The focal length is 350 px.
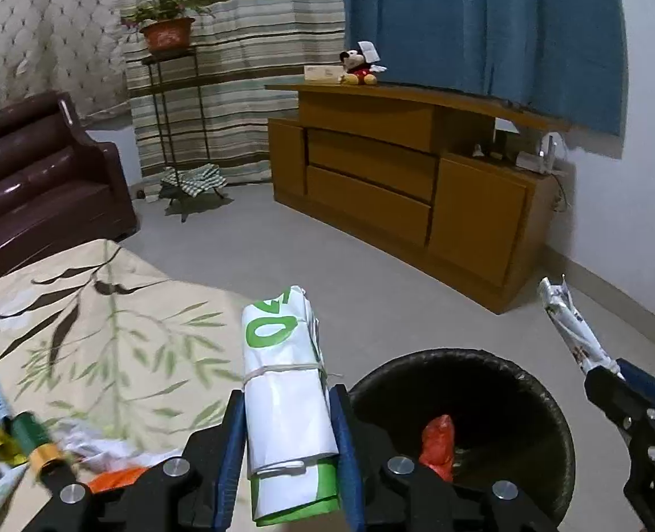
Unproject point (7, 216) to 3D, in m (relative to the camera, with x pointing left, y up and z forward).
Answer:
(1.675, 0.345, 1.272)

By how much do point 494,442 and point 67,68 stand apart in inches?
104.26

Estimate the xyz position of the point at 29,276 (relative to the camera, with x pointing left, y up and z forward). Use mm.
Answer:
(387, 1, 338)

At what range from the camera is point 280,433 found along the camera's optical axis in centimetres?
9.1

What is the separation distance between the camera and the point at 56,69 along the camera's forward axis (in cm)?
147.1

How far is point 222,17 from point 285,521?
7.581 ft

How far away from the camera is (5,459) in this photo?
12.0cm

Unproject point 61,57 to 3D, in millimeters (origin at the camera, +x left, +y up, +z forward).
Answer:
(1602, 1437, 1456)

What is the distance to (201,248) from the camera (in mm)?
1567

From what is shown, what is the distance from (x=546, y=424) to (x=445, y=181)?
96.9cm

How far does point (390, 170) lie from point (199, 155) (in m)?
1.252

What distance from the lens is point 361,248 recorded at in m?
1.539

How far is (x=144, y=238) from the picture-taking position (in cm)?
169.8

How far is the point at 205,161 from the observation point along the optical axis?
1.988 metres

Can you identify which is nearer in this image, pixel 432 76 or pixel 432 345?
pixel 432 345

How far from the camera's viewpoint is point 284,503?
77 millimetres

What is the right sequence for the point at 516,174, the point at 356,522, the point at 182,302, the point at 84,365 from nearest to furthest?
the point at 356,522
the point at 84,365
the point at 182,302
the point at 516,174

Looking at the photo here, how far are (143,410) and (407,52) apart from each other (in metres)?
1.838

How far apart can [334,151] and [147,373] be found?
1395 millimetres

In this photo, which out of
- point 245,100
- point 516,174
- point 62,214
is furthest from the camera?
point 245,100

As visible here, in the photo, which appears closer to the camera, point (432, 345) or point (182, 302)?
point (182, 302)

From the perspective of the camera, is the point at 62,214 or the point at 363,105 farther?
the point at 62,214

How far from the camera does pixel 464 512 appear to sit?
6.0cm
